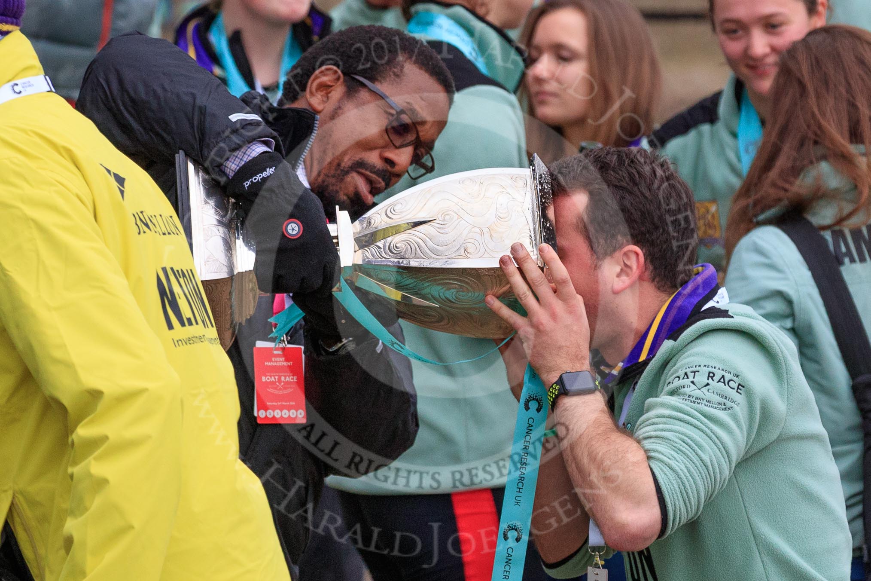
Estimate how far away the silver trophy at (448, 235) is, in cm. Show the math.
Edge pixels: (353, 241), (555, 241)
Real size ≈ 27.9 cm
Apparent size = 555 − 353 = 202 px
Focal length ≈ 10140 px
Depth = focal length × real size ÷ apparent size = 10140 × 27.9 ÷ 202 = 1400.5 cm
